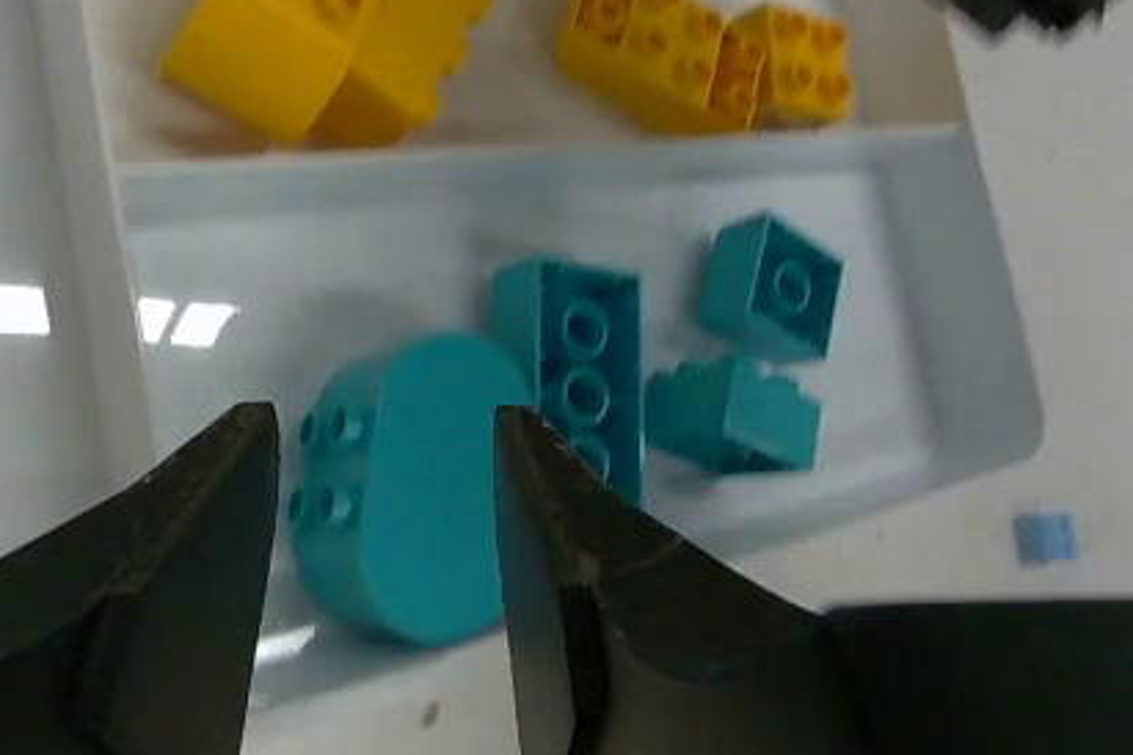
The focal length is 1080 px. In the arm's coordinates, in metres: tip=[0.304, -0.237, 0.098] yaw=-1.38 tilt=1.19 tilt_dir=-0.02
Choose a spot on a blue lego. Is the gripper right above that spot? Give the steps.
Blue lego: pixel (395, 500)
Spot straight below the gripper: (208, 482)
Offset right in the image ≈ 0.027 m
Offset up in the image ≈ -0.005 m
Image right, in the arm's axes = (cos(yaw), sin(yaw)) = (cos(-1.38), sin(-1.38)) = (0.190, -0.982)
Image up, in the arm's axes = (-sin(yaw), cos(yaw)) = (0.982, 0.190)
Move = offset right × image right + offset up × image up = 0.027 × (0.190, -0.982) + (-0.005) × (0.982, 0.190) = (0.000, -0.027) m
Target = tip + move = (0.304, -0.237) + (0.000, -0.027) = (0.304, -0.264) m
Length of the move = √(0.000² + (-0.027)²) = 0.027 m
Lined up (within 0.02 m)? 0.027 ≥ 0.02, so no
